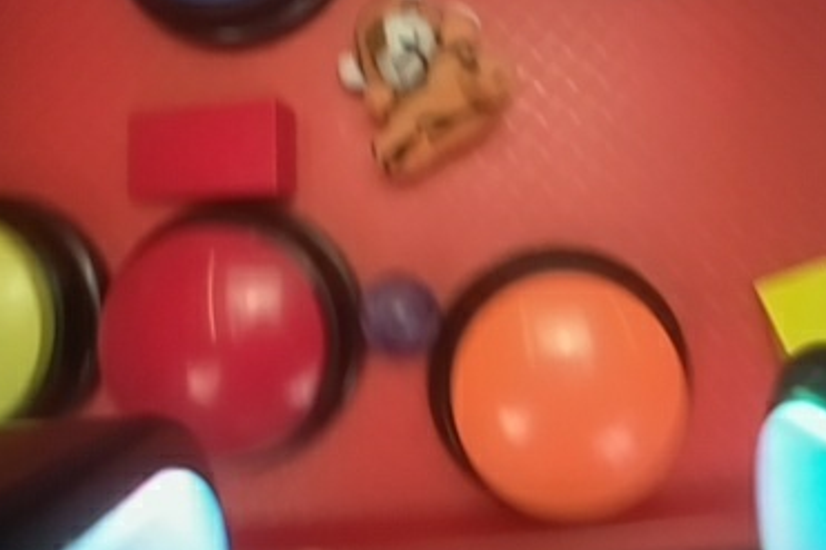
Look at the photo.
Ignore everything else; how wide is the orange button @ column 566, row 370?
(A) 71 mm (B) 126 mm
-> A
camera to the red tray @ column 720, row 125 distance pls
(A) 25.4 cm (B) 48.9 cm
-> A
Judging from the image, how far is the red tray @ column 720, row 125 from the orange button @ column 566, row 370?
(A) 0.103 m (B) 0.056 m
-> A
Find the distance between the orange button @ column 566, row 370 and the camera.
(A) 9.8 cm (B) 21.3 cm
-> B
